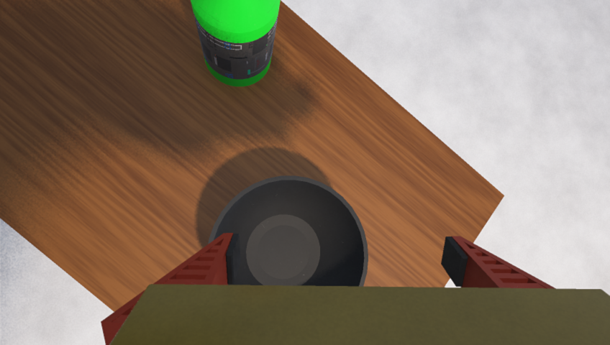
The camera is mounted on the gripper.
The range from the camera to the bowl at 295,234 is 273 mm.
The range from the camera to the bottle at 237,37 is 213 mm.
The range from the camera to the point at 279,263 is 268 mm.
The range from the camera to the point at 21,104 is 258 mm.
The range from the camera to the point at 606,213 is 331 mm.
The range from the camera to the point at 373,177 is 296 mm.
The 3D distance between the bottle at 237,37 and the bowl at 295,234 comes to 148 mm.
Measured from the camera, the point at 288,164 is 285 mm away.
